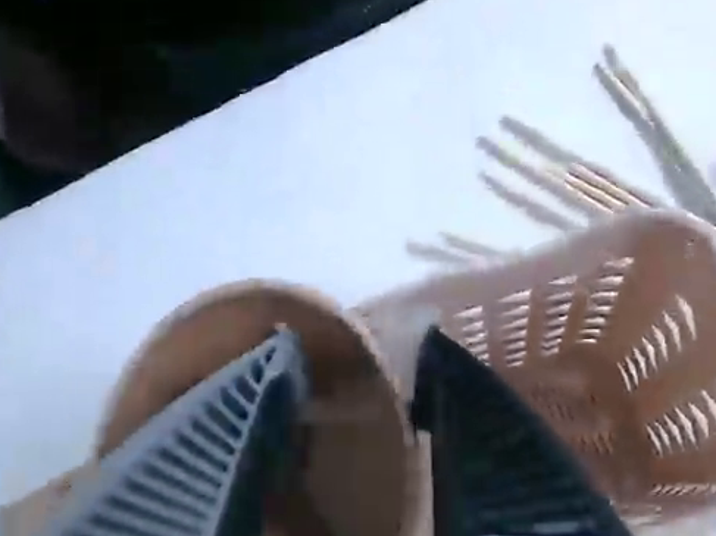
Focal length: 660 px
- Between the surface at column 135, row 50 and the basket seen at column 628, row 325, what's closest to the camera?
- the basket seen at column 628, row 325
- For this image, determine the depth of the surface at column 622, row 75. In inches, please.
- ~14.4 in
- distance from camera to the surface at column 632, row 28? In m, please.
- ~0.373 m
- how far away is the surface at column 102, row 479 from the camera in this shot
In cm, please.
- ~9.0 cm
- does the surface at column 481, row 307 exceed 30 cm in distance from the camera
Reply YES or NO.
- NO
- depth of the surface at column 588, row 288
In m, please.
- ~0.224 m
